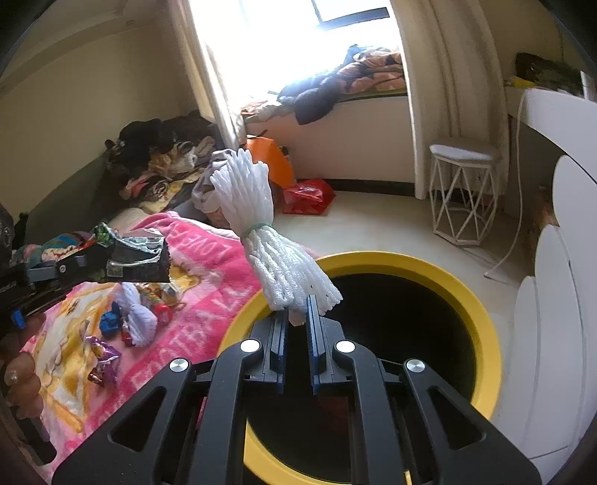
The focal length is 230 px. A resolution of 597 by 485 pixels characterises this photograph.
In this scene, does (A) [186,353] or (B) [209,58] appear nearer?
(A) [186,353]

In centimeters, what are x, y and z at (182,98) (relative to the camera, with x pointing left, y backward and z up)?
(133.3, -202.2, 171.7)

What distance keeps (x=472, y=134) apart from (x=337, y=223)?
942 mm

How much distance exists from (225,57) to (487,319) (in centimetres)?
228.0

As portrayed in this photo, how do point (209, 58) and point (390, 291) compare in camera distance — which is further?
point (209, 58)

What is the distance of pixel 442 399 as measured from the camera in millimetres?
48

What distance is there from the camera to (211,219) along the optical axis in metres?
1.57

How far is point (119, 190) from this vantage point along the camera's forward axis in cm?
161.2

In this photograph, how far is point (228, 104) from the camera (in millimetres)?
1594

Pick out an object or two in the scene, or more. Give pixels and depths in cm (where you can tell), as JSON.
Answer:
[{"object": "yellow bin", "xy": [481, 317], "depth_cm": 16.0}, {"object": "white wire stool", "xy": [463, 194]}]

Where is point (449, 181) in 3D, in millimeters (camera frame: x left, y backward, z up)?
(-698, -851, 291)

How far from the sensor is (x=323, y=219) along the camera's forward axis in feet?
4.68

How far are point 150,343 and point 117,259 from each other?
220 mm

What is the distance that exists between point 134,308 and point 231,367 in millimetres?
355

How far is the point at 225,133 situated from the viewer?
1.68 metres

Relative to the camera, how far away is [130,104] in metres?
1.65

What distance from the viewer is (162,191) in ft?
5.04
